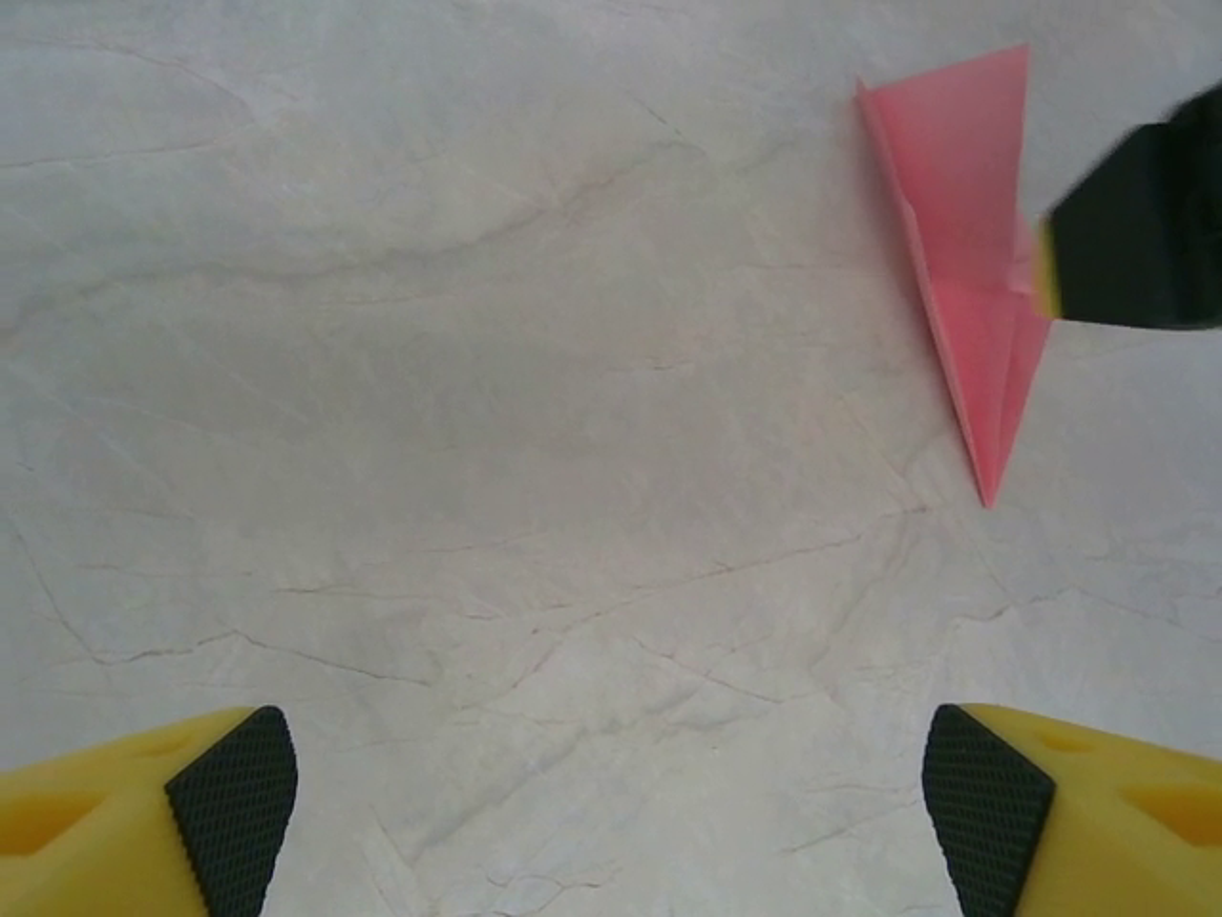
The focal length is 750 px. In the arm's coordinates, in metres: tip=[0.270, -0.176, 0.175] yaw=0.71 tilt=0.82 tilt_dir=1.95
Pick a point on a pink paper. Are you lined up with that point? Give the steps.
Pink paper: at (944, 125)
Where the gripper would land, going straight down: (436, 719)
Offset right in the picture ≈ 0.220 m
Offset up in the picture ≈ 0.268 m
Picture right, in the arm's axes = (cos(yaw), sin(yaw)) = (cos(0.71), sin(0.71)) = (0.758, 0.652)
Picture up, in the arm's axes = (-sin(yaw), cos(yaw)) = (-0.652, 0.758)
Move = offset right × picture right + offset up × picture up = 0.220 × (0.758, 0.652) + 0.268 × (-0.652, 0.758) = (-0.008, 0.347) m
New position = tip + move = (0.270, -0.176) + (-0.008, 0.347) = (0.262, 0.171) m
Length of the move = √((-0.008)² + 0.347²) = 0.347 m
Lined up (within 0.02 m)? 0.347 ≥ 0.02, so no
